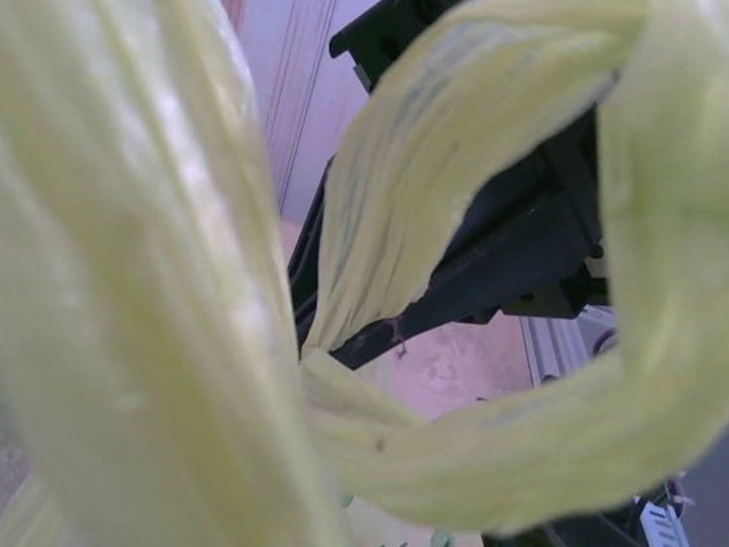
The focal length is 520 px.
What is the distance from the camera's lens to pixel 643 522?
0.473m

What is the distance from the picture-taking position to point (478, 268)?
110 mm

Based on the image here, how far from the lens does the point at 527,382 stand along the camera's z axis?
58.1cm

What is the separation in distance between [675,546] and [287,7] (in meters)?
0.695

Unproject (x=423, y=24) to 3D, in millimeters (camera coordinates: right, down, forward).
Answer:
(13, -54, 109)

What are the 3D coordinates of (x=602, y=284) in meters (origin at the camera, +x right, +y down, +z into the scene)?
(0.067, 0.003, 0.142)

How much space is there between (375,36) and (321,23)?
550mm

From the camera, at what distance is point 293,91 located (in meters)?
0.661

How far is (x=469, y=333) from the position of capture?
0.617 meters

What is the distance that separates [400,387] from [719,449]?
401mm

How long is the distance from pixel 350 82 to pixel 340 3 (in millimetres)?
91

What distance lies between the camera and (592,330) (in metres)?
0.709

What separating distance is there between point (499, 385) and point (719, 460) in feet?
0.909

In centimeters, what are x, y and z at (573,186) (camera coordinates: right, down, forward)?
(4.6, -1.9, 11.2)

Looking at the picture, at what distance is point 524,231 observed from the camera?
10.9cm

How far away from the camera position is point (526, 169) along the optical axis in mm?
110

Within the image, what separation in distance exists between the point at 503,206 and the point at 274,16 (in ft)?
1.975

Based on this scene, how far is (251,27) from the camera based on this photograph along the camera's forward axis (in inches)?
24.55
